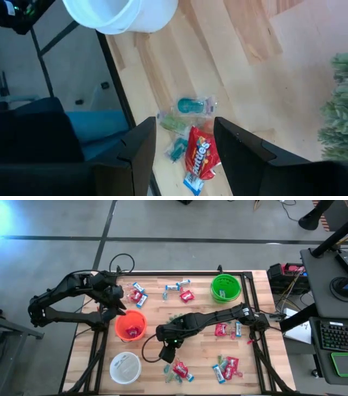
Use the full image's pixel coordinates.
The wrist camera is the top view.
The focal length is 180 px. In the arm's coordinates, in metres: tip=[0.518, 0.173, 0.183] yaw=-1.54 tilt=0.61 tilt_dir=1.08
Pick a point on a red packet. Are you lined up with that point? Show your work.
Red packet: at (200, 152)
Going straight down, the gripper lands at: (242, 102)
Error right in the picture ≈ -0.052 m
Error up in the picture ≈ -0.075 m
Picture right, in the arm's axes = (cos(yaw), sin(yaw)) = (cos(-1.54), sin(-1.54)) = (0.031, -1.000)
Picture up, in the arm's axes = (-sin(yaw), cos(yaw)) = (1.000, 0.031)
Move = error right * picture right + error up * picture up = -0.052 * (0.031, -1.000) + (-0.075) * (1.000, 0.031) = (-0.077, 0.050) m
New position = tip + move = (0.518, 0.173) + (-0.077, 0.050) = (0.441, 0.223) m
Length of the move = sqrt((-0.077)^2 + 0.050^2) = 0.092 m
Lined up (within 0.02 m)? 0.092 >= 0.02, so no
